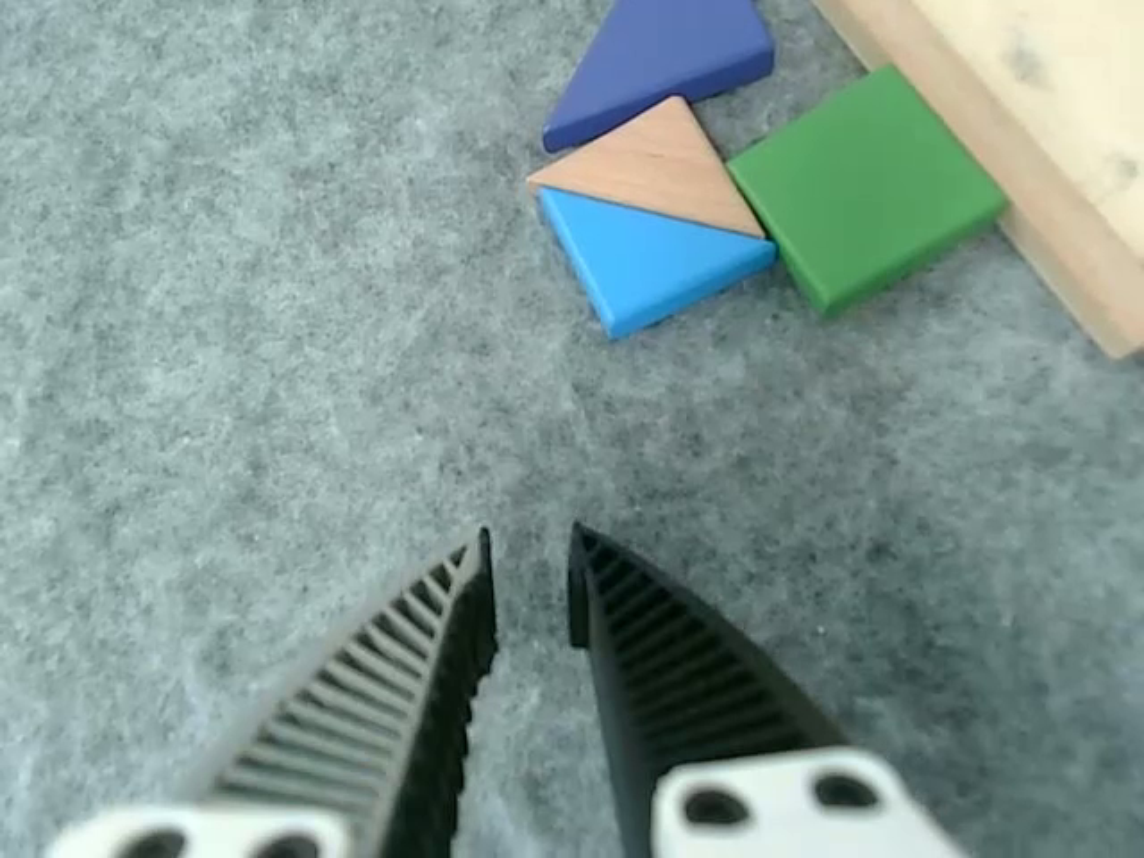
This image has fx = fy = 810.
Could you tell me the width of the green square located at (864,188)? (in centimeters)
About 3.6 cm.
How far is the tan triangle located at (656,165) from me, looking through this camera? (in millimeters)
About 155 mm.
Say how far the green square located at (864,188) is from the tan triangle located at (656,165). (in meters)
About 0.038 m.
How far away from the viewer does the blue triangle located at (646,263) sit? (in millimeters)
About 151 mm.
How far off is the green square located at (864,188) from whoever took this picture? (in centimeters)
About 14.7 cm.
